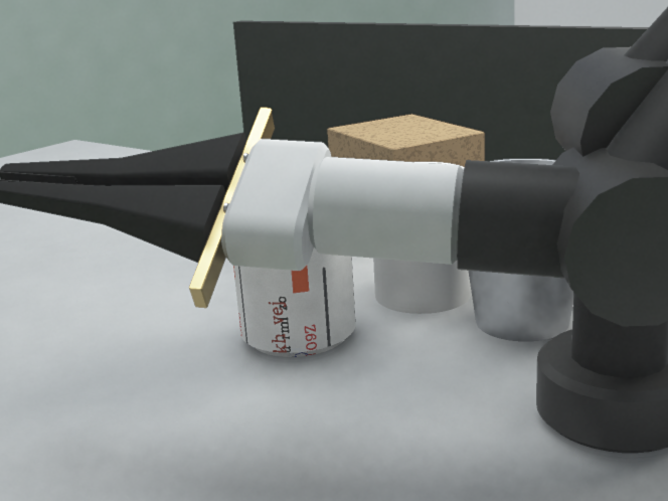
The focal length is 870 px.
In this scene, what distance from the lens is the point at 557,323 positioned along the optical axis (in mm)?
552

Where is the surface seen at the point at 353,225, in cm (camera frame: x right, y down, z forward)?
(0.9, -1.1, 37.9)

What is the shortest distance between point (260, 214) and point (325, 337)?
0.182 metres

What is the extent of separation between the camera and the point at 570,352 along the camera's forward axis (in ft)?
1.506

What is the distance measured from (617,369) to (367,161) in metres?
0.166

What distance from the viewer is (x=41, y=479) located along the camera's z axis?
443 millimetres

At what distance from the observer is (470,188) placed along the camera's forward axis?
0.367m

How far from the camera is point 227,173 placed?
0.406 meters

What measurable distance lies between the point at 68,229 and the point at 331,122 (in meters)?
0.639

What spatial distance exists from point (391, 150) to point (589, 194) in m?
0.357

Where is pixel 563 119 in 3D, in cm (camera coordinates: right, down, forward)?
(11.1, -6.3, 41.6)

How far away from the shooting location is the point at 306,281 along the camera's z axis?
1.741 feet

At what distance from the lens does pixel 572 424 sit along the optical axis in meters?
0.434

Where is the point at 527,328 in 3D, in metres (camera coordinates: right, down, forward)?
(0.123, 0.050, 0.548)

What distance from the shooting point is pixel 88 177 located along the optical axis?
425 millimetres

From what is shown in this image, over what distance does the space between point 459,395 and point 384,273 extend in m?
0.138

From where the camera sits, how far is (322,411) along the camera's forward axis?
1.596ft
